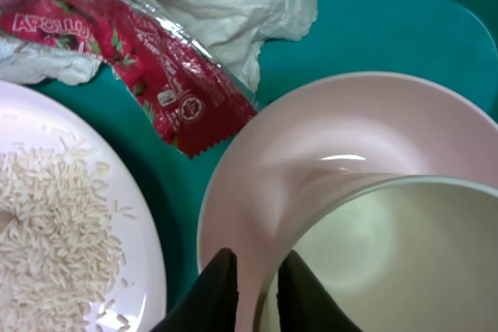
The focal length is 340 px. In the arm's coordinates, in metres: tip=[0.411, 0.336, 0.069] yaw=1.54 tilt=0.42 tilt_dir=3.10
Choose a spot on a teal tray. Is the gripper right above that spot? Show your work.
Teal tray: pixel (441, 21)
Where the gripper would land: (255, 233)
Error right in the image ~ 0.088 m
Error up in the image ~ 0.095 m
Image right, in the arm's axes = (cos(yaw), sin(yaw)) = (cos(1.54), sin(1.54)) = (0.031, 1.000)
Image up, in the arm's axes = (-sin(yaw), cos(yaw)) = (-1.000, 0.031)
Move = error right * image right + error up * image up = 0.088 * (0.031, 1.000) + 0.095 * (-1.000, 0.031) = (-0.092, 0.091) m
Target = tip + move = (0.411, 0.336) + (-0.092, 0.091) = (0.319, 0.427) m
Distance to move = sqrt((-0.092)**2 + 0.091**2) = 0.129 m
Lined up (within 0.02 m)? 0.129 >= 0.02, so no
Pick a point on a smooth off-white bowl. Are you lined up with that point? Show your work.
Smooth off-white bowl: pixel (435, 258)
Where the gripper would land: (255, 233)
Error right in the image ~ 0.060 m
Error up in the image ~ -0.003 m
Image right, in the arm's axes = (cos(yaw), sin(yaw)) = (cos(1.54), sin(1.54)) = (0.031, 1.000)
Image up, in the arm's axes = (-sin(yaw), cos(yaw)) = (-1.000, 0.031)
Move = error right * image right + error up * image up = 0.060 * (0.031, 1.000) + (-0.003) * (-1.000, 0.031) = (0.005, 0.060) m
Target = tip + move = (0.411, 0.336) + (0.005, 0.060) = (0.416, 0.396) m
Distance to move = sqrt(0.005**2 + 0.060**2) = 0.060 m
Lined up (within 0.02 m)? 0.060 >= 0.02, so no
